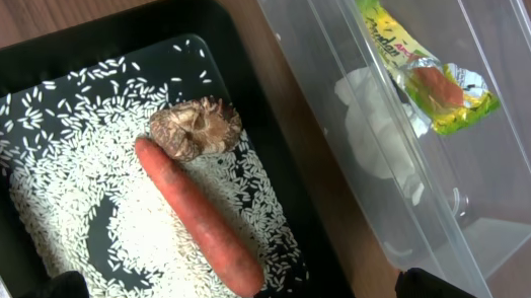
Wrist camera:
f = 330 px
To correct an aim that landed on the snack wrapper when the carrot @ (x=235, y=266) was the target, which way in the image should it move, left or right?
Left

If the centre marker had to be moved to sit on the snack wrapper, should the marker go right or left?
Right

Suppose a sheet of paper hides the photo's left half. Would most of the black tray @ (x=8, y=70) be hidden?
Yes

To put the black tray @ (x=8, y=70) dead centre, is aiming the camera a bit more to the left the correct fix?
Yes

